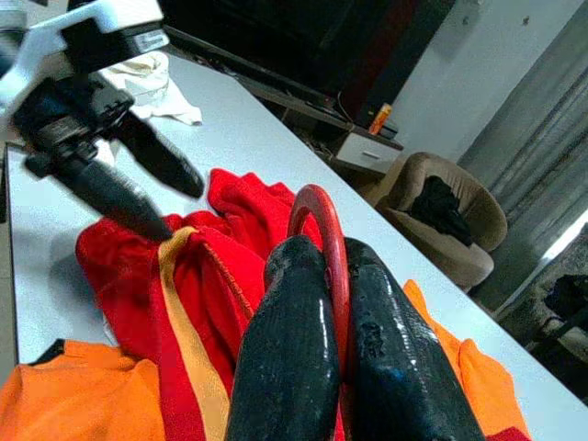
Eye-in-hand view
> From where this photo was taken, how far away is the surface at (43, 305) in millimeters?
Approx. 292 millimetres
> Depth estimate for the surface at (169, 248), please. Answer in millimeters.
Approx. 262 millimetres
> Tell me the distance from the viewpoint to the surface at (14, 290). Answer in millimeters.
Approx. 294 millimetres
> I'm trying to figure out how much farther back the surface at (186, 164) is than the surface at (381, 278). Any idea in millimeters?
Approx. 221 millimetres
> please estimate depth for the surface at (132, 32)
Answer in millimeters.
Approx. 194 millimetres
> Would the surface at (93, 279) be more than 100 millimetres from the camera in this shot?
Yes
